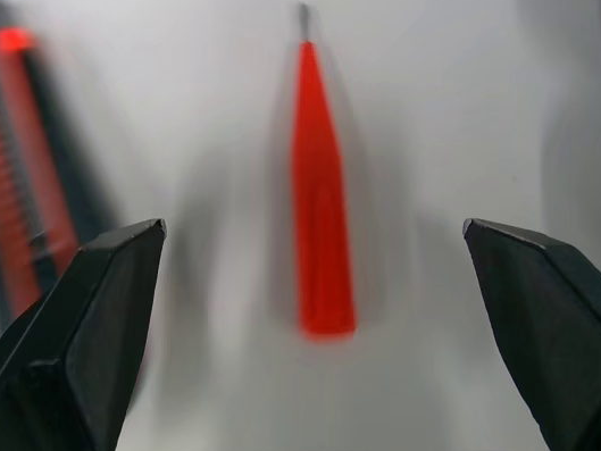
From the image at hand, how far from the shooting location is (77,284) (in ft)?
0.22

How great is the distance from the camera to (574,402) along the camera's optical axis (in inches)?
2.77

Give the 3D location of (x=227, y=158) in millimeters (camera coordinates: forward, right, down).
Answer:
(145, -24, -22)

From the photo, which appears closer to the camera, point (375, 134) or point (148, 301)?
point (148, 301)

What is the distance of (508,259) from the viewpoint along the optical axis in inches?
3.47

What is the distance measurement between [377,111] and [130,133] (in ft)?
0.27

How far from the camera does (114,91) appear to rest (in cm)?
14.6

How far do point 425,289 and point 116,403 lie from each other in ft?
0.32

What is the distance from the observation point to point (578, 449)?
70 millimetres

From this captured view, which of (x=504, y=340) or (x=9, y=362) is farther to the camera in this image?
(x=504, y=340)

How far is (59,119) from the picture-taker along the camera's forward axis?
0.14 metres

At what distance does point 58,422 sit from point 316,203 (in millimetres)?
95

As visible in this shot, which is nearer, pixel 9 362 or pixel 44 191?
pixel 9 362

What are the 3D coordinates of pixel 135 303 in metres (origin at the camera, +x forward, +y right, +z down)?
(0.084, -0.031, 0.015)

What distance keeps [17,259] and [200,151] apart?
0.204 ft

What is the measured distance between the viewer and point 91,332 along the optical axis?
0.06 m

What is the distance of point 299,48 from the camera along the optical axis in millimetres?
154

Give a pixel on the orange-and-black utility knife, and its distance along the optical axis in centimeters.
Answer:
(2, 155), 12.9 centimeters
